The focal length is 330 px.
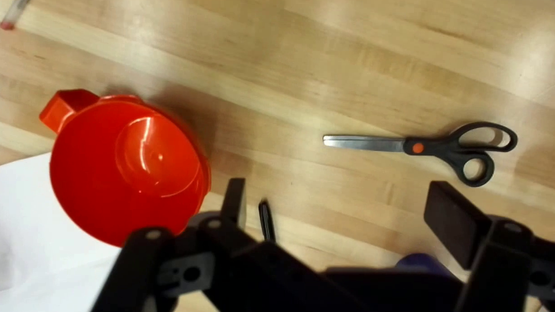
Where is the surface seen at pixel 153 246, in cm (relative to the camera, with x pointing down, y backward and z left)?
(2.7, -10.0, 3.7)

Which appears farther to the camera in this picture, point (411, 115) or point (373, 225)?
point (373, 225)

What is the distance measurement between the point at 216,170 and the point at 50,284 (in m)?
0.261

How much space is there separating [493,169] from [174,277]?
14.49 inches

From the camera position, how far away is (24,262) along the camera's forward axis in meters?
0.406

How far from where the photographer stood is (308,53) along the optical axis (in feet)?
1.115

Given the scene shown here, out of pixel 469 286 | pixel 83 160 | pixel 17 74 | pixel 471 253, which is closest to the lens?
pixel 469 286

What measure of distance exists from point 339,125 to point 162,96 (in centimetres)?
19.1

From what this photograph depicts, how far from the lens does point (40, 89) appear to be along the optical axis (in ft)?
1.165

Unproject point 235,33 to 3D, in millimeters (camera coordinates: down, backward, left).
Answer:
(-125, -336, 43)

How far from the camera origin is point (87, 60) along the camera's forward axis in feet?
1.135

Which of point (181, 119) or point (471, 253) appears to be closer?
point (471, 253)

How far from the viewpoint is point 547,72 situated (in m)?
0.342

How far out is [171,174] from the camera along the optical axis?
1.191ft

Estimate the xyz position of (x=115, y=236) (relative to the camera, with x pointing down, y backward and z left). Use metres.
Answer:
(0.082, -0.339, 0.165)

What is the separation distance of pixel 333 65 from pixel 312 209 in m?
0.160

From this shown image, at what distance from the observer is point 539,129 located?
35.7cm

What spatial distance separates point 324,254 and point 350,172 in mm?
106

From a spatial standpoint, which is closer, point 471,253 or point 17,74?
point 471,253

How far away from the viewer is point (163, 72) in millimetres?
346

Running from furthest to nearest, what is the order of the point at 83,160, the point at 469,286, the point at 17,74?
the point at 17,74
the point at 83,160
the point at 469,286

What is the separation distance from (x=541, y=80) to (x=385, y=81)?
0.529 ft

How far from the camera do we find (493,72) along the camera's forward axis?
343 mm
